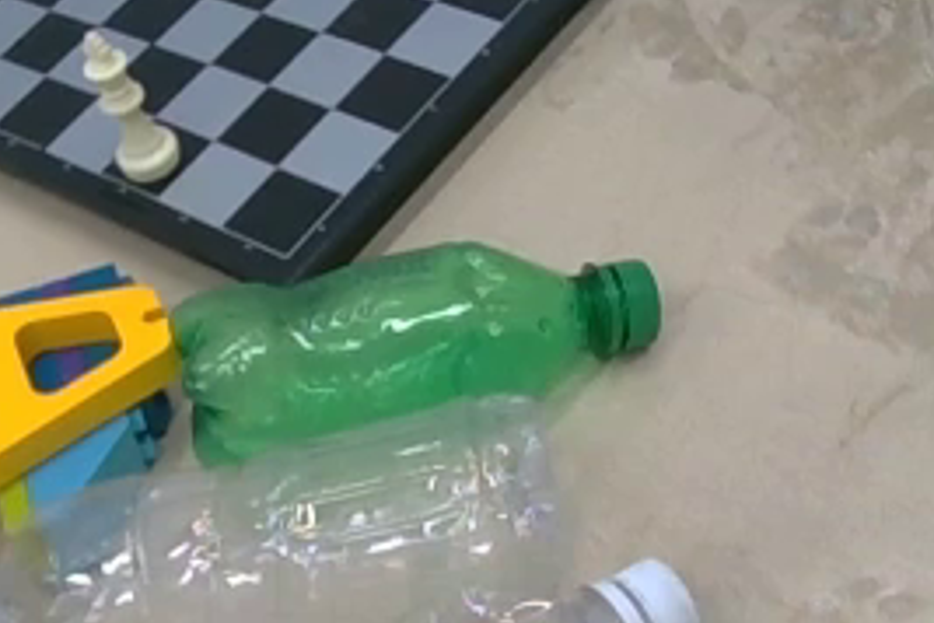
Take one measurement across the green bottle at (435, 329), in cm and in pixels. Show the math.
Actual size ≈ 15.8 cm
Edges: (186, 384), (654, 281)
Size in pixels = √((654 − 186)² + (384 − 281)²) = 479 px
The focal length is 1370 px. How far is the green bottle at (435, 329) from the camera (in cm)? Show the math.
Distance from the camera = focal length × actual size / size in pixels = 1370 × 15.8 / 479 = 45.2 cm
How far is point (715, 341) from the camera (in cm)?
46.9
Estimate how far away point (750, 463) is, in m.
0.440
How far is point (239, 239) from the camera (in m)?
0.520
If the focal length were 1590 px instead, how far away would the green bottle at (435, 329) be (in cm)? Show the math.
Distance from the camera = focal length × actual size / size in pixels = 1590 × 15.8 / 479 = 52.4 cm
